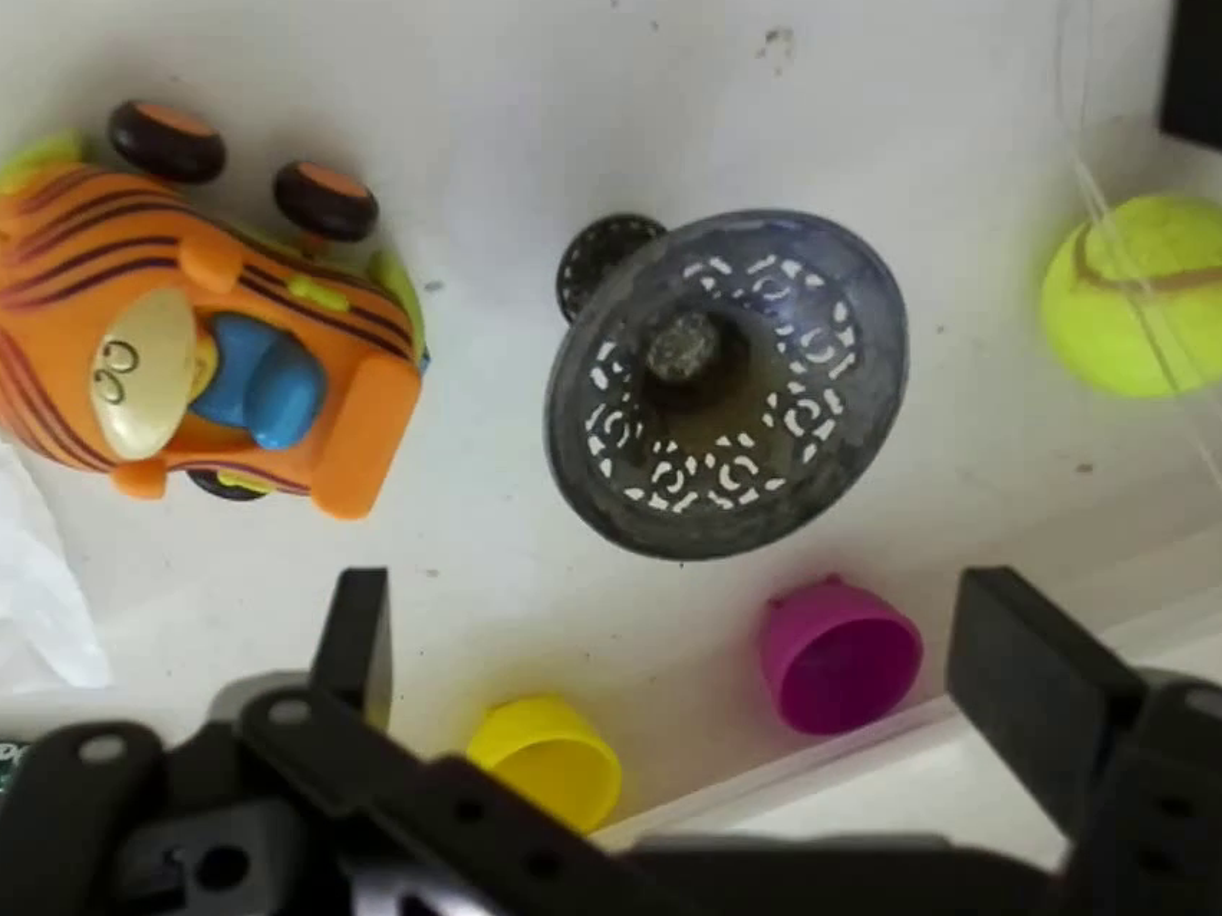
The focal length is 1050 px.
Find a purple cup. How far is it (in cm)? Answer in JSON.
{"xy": [840, 658], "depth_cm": 41.3}
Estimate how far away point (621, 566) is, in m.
0.39
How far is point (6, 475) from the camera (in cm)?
32.4
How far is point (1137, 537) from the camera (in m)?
0.43
